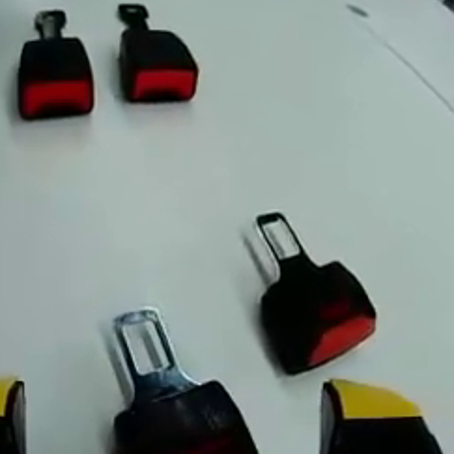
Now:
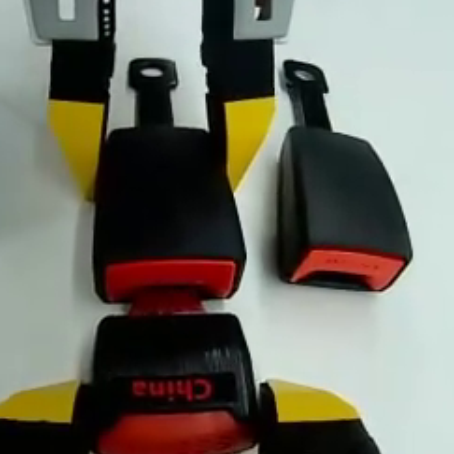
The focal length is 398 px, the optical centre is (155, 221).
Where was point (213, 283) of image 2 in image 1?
[79, 100]
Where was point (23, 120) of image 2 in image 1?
out of view
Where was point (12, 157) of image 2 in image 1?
out of view
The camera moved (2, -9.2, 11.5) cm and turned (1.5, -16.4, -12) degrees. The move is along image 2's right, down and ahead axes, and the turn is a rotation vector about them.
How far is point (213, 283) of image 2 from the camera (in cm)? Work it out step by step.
In image 1: (79, 100)
Lens distortion: too large to triangulate
Depth ~ 13.7 cm
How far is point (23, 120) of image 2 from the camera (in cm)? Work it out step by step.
In image 1: out of view, so can't triangulate
Depth ~ 20.8 cm
